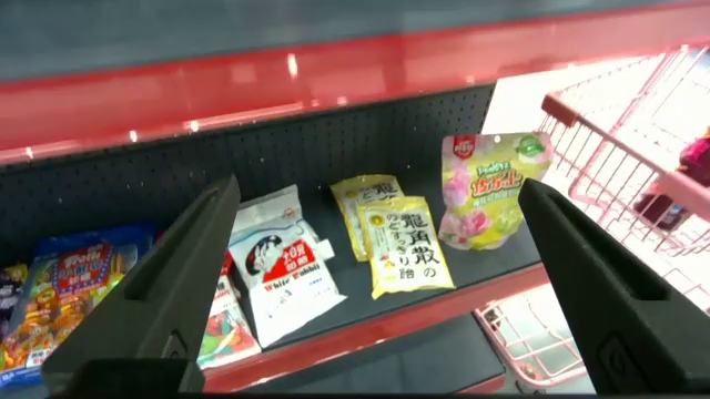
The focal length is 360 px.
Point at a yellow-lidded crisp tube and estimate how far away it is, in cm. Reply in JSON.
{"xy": [407, 262], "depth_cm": 58.7}
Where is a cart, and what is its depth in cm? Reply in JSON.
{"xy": [619, 142], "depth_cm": 50.8}
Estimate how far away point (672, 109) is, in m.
0.768
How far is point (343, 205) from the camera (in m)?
0.685
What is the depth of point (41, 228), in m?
0.586
